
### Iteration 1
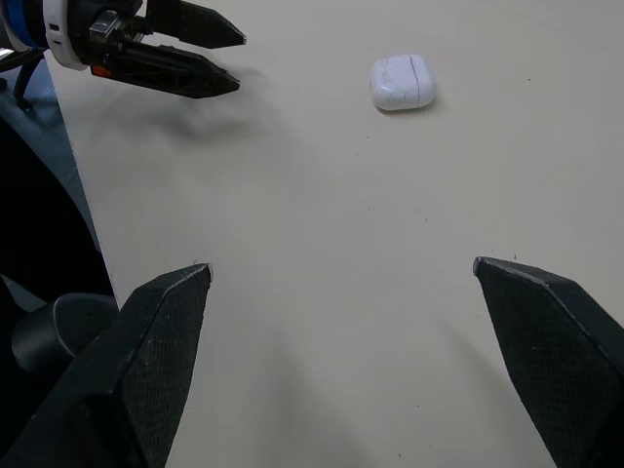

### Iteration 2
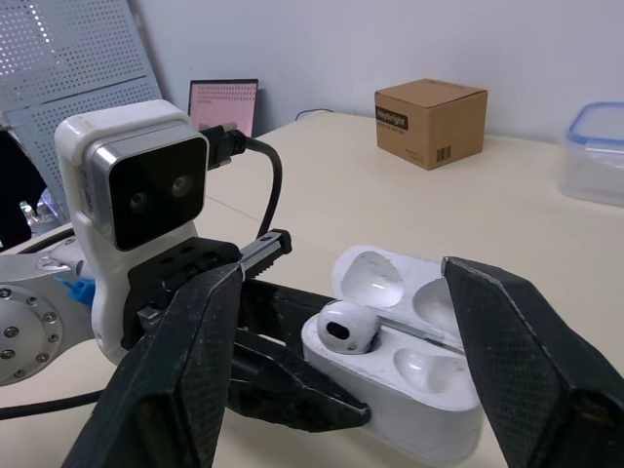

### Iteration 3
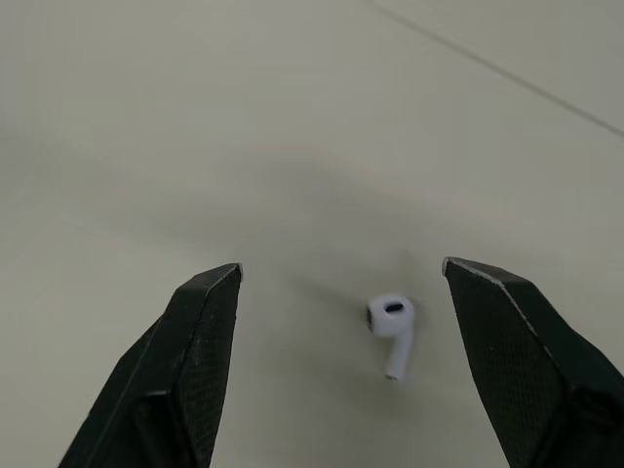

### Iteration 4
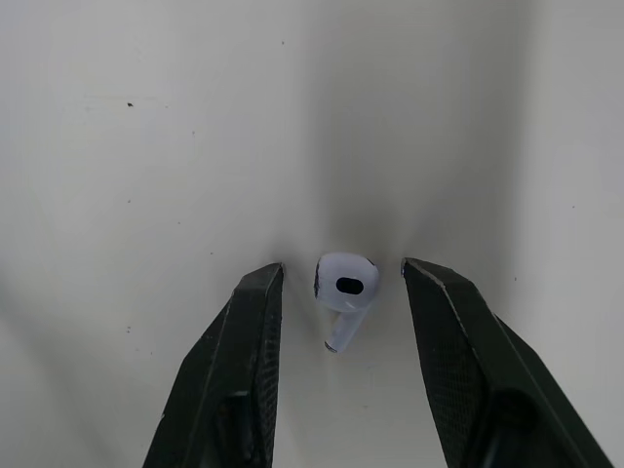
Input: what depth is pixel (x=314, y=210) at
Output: 9.5 centimeters
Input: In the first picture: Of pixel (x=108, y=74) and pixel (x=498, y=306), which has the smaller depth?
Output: Pixel (x=498, y=306)
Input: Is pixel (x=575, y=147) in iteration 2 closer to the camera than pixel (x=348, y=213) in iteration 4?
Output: No
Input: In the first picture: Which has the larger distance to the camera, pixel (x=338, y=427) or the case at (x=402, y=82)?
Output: The case at (x=402, y=82)
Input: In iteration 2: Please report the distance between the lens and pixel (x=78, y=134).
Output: 12.5 centimeters
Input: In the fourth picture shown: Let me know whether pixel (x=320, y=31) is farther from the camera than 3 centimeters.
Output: Yes
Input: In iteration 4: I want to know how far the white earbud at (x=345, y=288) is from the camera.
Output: 10.0 centimeters
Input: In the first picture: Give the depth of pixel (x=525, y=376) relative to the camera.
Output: 8.0 centimeters
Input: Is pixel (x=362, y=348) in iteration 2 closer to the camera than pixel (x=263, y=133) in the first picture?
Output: Yes
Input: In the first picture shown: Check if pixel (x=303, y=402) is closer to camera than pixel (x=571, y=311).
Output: No
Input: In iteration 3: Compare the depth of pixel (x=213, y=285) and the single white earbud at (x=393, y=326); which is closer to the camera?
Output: Pixel (x=213, y=285)
